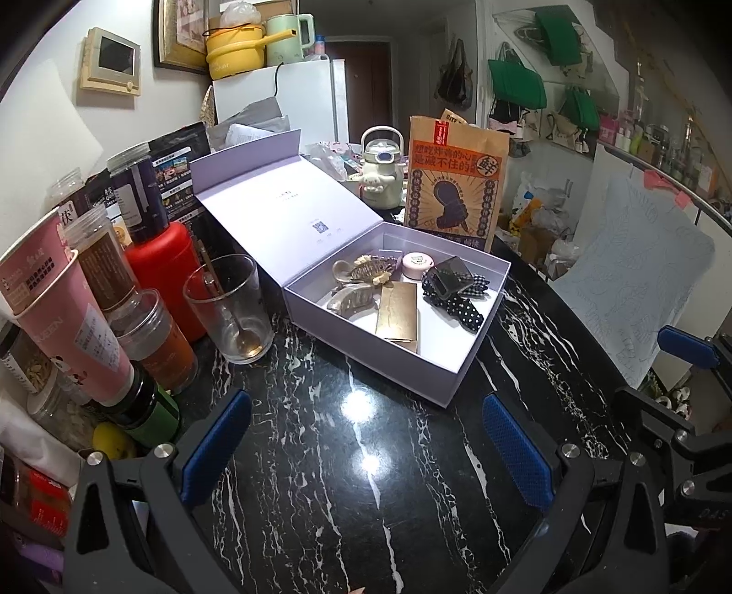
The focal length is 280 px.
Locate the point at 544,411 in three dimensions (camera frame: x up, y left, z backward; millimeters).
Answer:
(-112, -198, -249)

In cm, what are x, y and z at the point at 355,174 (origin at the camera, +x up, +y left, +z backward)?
(40.6, 2.9, -77.8)

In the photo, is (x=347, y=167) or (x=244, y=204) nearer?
(x=244, y=204)

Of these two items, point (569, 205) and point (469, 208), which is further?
point (569, 205)

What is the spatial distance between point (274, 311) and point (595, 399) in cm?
44.9

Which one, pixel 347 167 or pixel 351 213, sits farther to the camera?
pixel 347 167

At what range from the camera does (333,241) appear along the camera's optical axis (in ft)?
1.279

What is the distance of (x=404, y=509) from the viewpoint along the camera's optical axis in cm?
19.3

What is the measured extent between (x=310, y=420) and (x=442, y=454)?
0.133 metres

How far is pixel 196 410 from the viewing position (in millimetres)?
264

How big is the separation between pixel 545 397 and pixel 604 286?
659 mm

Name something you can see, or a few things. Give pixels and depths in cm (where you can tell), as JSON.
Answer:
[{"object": "small pink tin", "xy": [418, 264], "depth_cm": 41.3}, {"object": "black dotted bow", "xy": [458, 297], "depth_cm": 35.0}, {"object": "black marble worktop", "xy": [320, 503], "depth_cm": 19.9}, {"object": "glass", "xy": [229, 306]}]

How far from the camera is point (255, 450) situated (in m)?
0.235

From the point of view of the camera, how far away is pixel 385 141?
21.39 inches

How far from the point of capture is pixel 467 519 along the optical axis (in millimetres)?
179

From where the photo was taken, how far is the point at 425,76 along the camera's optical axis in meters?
2.107

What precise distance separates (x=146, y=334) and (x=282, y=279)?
0.579 ft

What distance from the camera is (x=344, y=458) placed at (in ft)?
0.762
